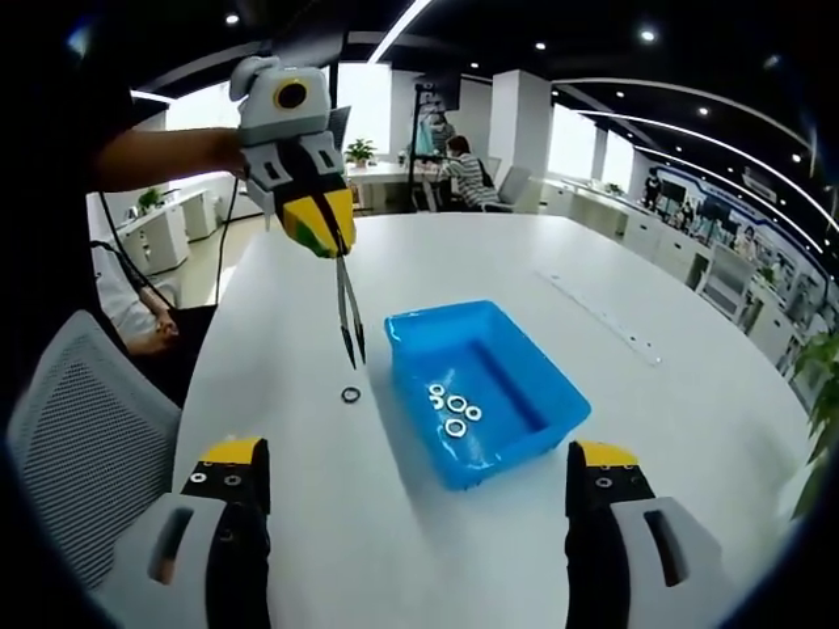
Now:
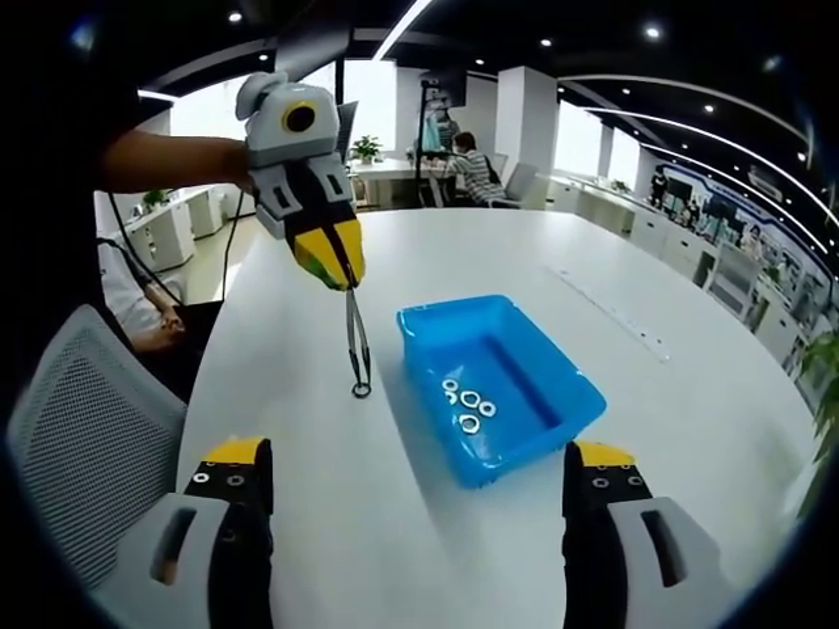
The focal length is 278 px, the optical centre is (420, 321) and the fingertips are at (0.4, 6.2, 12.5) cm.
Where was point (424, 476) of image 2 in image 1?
[410, 479]
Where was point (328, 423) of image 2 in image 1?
[318, 428]
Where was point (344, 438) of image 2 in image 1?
[333, 442]
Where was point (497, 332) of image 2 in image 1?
[485, 337]
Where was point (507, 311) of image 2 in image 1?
[495, 316]
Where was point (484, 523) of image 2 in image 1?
[470, 525]
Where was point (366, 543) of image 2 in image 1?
[354, 543]
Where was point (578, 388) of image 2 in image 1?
[563, 393]
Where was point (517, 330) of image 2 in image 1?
[504, 336]
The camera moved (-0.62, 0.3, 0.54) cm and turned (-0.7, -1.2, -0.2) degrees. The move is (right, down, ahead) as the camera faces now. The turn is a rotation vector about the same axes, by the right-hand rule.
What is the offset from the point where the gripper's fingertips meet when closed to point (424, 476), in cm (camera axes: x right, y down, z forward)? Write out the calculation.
Match in image 1: (410, 479)
Lens distortion: too large to triangulate
Estimated depth ≈ 18.1 cm
Right of the camera ≈ 0.2 cm
Down from the camera ≈ 11.4 cm
From the fingertips = (right, down, depth) − fingertips = (0.2, 11.4, 18.1) − (0.4, 6.2, 12.5) = (-0.2, 5.2, 5.6) cm
Between the fingers? no
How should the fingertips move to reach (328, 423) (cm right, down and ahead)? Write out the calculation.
Match in image 1: (318, 428)
Lens distortion: small
Corrected for the turn = (318, 428) rotated by (0.7, 1.2, 0.2) degrees = (325, 423)
Parallax in x = 325 − 328 = -3 px, too small to triangulate
Estimated depth ≈ 21.3 cm
Right of the camera ≈ -7.8 cm
Down from the camera ≈ 8.6 cm
From the fingertips = (right, down, depth) − fingertips = (-7.8, 8.6, 21.3) − (0.4, 6.2, 12.5) = (-8.2, 2.4, 8.8) cm
Between the fingers? no
